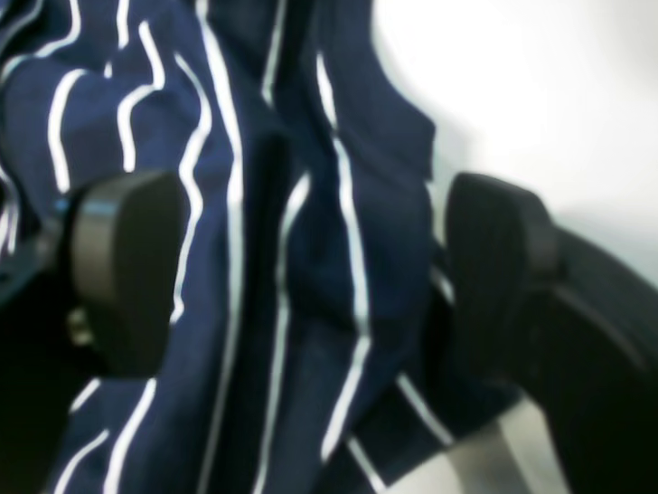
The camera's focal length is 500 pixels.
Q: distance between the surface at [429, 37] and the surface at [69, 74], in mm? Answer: About 153 millimetres apart.
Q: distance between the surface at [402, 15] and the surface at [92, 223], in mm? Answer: About 129 millimetres apart.
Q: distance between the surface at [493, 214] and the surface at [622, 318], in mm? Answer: About 29 millimetres apart.
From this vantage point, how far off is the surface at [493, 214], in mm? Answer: The camera is 88 millimetres from the surface at [493, 214].
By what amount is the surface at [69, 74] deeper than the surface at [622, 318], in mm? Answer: by 144 millimetres
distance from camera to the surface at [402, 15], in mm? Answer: 163 millimetres or so.
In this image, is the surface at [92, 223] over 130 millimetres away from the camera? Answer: no
